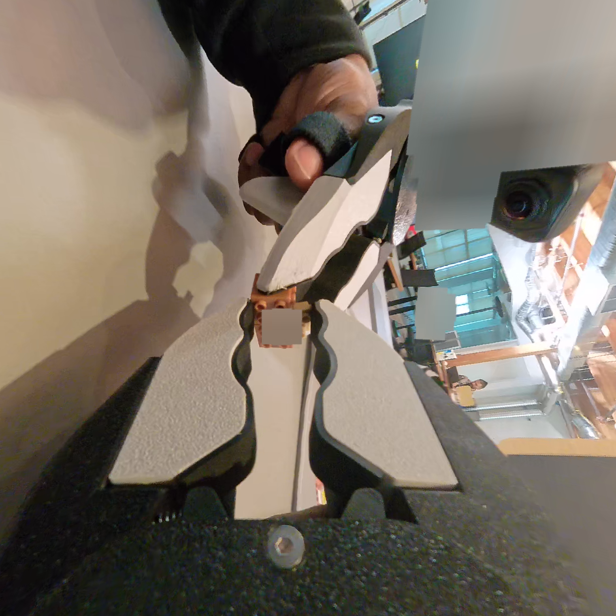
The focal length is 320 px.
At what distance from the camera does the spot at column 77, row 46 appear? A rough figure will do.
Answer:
approximately 15 centimetres
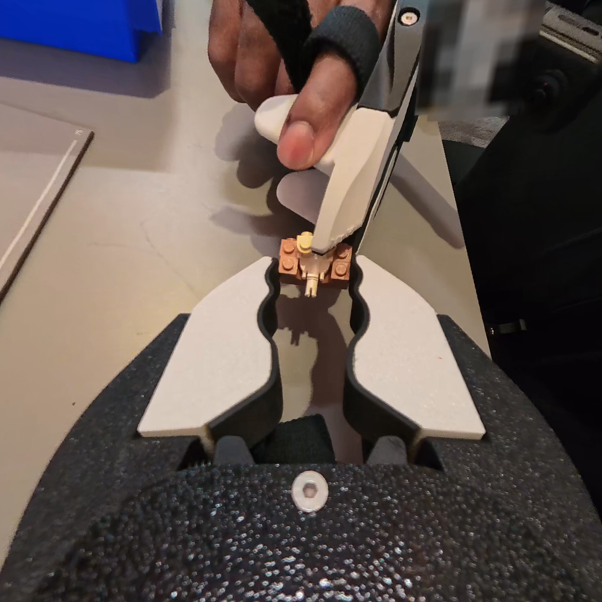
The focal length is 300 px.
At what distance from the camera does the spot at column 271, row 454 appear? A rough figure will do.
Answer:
approximately 16 centimetres
